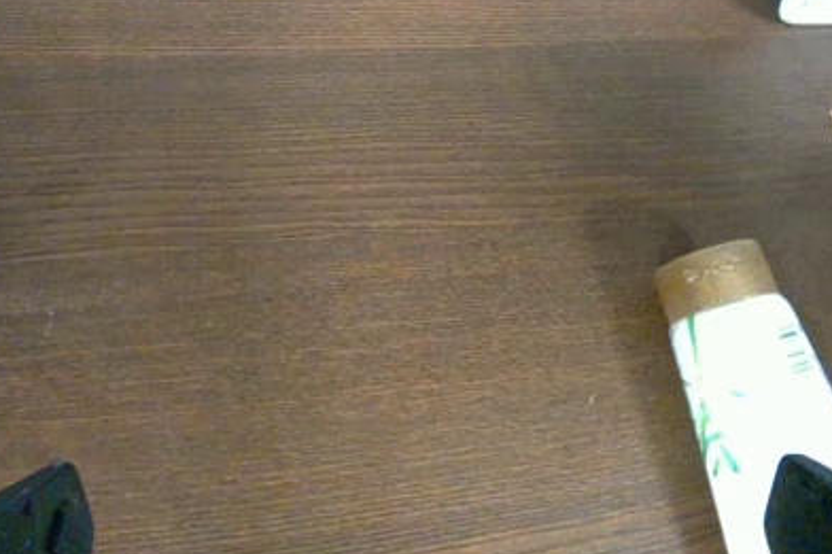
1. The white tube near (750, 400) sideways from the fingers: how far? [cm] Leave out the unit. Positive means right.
12.7
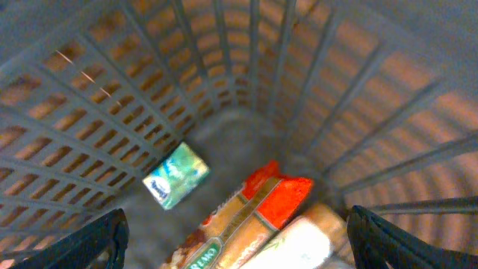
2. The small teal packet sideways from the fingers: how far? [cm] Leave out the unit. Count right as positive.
-8.5
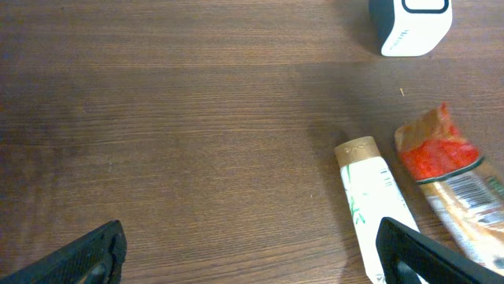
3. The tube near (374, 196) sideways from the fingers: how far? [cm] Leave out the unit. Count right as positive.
13.1
